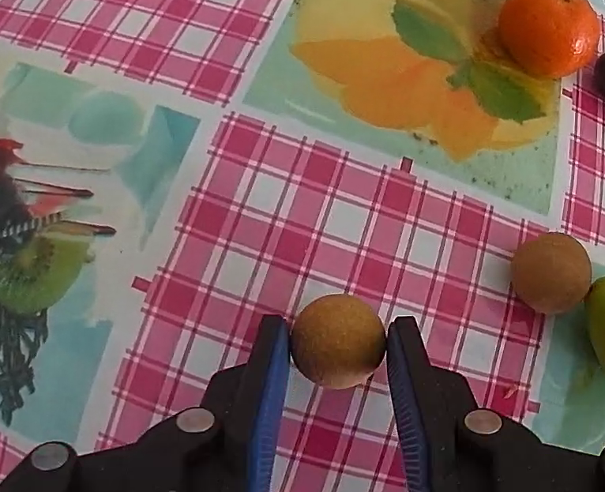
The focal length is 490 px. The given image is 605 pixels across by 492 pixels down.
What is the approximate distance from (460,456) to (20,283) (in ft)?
0.426

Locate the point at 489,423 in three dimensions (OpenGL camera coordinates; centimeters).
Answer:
(3.3, -3.2, -7.8)

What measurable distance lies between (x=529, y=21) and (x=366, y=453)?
0.506 ft

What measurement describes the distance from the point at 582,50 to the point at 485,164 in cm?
6.0

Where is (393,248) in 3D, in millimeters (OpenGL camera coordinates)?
(28, -1, -147)

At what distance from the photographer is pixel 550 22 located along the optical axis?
0.466 ft

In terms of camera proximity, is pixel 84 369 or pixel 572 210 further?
pixel 572 210

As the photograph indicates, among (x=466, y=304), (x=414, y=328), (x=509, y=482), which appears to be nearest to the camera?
(x=509, y=482)

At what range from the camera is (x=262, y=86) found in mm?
156

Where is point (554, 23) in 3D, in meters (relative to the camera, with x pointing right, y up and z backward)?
(0.089, 0.078, -0.142)

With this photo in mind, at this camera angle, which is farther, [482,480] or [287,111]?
[287,111]

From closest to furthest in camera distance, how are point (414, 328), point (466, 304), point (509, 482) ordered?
point (509, 482)
point (414, 328)
point (466, 304)

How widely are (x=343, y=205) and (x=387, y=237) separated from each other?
0.017 meters

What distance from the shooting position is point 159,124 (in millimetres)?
149

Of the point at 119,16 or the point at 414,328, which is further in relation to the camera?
the point at 119,16

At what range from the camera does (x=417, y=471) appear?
79mm

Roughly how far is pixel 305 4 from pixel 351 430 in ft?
0.486

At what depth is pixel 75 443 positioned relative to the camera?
4.87 inches

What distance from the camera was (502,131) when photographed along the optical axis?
16.1 cm

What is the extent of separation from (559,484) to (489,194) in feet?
0.355

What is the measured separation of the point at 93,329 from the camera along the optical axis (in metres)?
0.132

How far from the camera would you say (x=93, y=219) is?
5.51 inches

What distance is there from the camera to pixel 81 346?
13.1 cm
